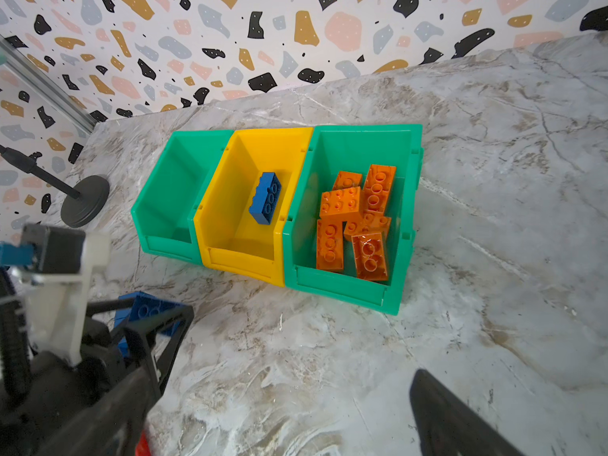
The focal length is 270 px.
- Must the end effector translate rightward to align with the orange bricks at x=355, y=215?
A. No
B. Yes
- B. Yes
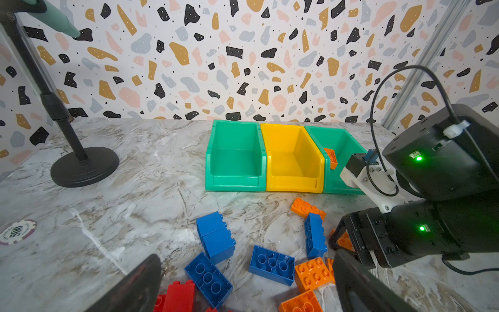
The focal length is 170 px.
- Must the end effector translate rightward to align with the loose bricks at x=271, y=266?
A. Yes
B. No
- A. Yes
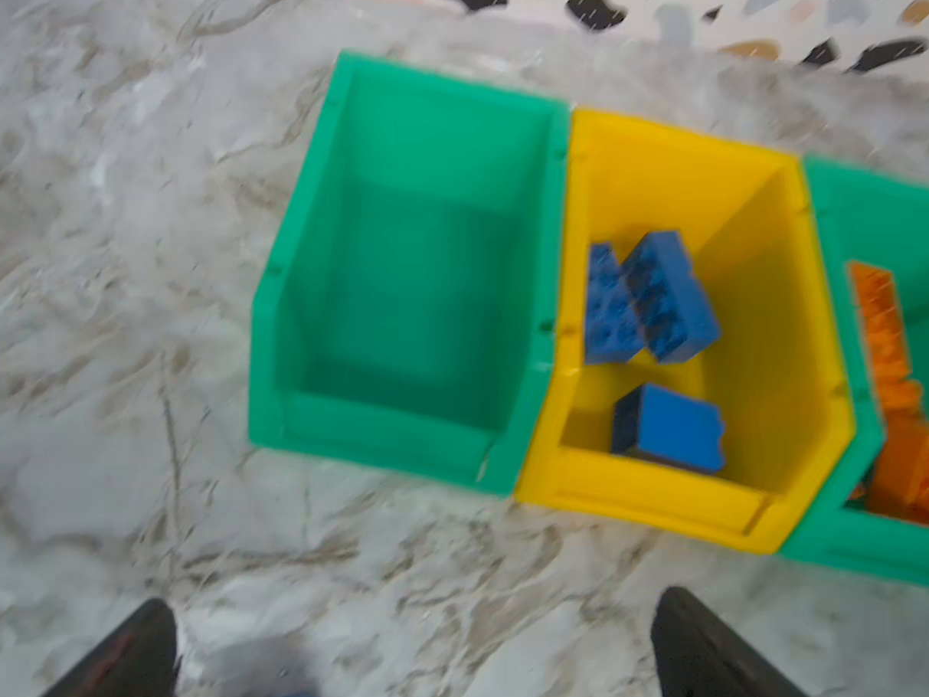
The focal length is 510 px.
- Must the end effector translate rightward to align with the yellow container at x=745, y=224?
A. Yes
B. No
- A. Yes
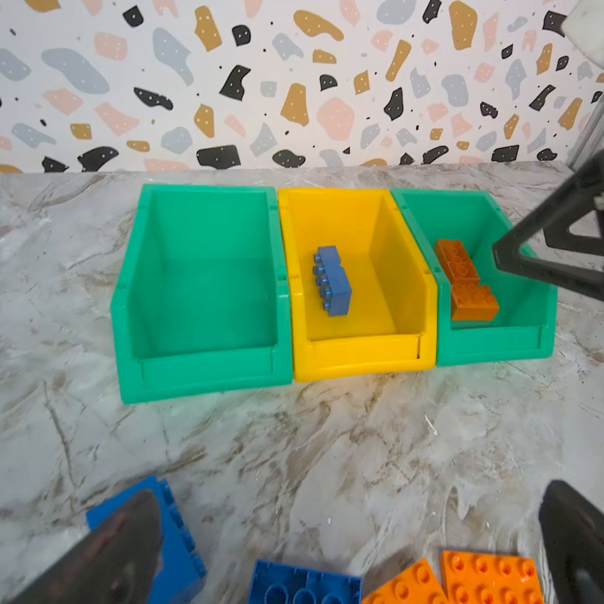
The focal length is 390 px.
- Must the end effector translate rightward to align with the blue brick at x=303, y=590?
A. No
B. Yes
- A. No
